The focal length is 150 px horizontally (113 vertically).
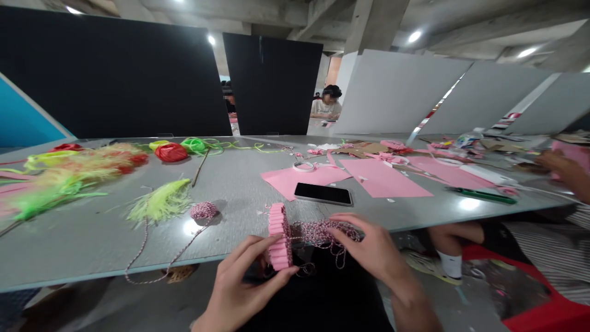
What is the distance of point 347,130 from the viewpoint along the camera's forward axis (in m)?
1.25

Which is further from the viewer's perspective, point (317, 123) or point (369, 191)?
point (317, 123)

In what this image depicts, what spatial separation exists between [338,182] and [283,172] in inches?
8.32

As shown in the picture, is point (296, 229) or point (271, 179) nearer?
point (296, 229)

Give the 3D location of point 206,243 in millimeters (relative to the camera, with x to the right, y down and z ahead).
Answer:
(-169, 214, 300)

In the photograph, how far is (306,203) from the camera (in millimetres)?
416

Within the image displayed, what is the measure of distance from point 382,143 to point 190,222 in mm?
1048

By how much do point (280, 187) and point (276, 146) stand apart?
43.8 cm

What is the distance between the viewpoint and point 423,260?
98.2 centimetres

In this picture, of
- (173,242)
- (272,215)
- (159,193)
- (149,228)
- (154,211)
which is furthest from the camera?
(159,193)

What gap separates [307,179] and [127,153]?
0.73 metres

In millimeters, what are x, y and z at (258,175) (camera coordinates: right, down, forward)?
(-113, 50, 545)

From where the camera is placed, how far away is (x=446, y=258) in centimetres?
88.1

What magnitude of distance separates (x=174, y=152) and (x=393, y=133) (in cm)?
161.1

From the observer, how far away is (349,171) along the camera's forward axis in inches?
23.70

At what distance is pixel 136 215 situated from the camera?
361 millimetres

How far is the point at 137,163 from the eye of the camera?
23.02 inches

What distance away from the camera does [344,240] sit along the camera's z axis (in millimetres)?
256

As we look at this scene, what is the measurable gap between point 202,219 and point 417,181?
0.75 meters

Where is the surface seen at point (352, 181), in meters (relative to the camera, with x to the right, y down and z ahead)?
(0.236, 0.077, 0.538)

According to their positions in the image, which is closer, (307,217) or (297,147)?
(307,217)

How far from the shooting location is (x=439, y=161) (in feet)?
2.54

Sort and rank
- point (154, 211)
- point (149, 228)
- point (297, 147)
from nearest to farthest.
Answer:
1. point (149, 228)
2. point (154, 211)
3. point (297, 147)
